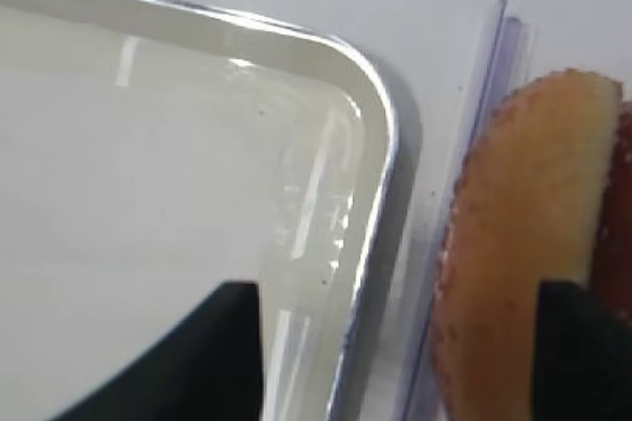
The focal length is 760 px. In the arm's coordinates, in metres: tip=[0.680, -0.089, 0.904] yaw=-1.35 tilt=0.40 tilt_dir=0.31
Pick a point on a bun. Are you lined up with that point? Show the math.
Bun: at (536, 248)
Going straight down, the gripper lands at: (407, 260)
Offset right in the image ≈ 0.024 m
Offset up in the image ≈ 0.013 m
Image right, in the arm's axes = (cos(yaw), sin(yaw)) = (cos(-1.35), sin(-1.35)) = (0.219, -0.976)
Image up, in the arm's axes = (-sin(yaw), cos(yaw)) = (0.976, 0.219)
Move = offset right × image right + offset up × image up = 0.024 × (0.219, -0.976) + 0.013 × (0.976, 0.219) = (0.018, -0.021) m
Target = tip + move = (0.680, -0.089) + (0.018, -0.021) = (0.698, -0.110) m
Distance to move = √(0.018² + (-0.021)²) = 0.028 m
Lined up (within 0.02 m)? 0.028 ≥ 0.02, so no
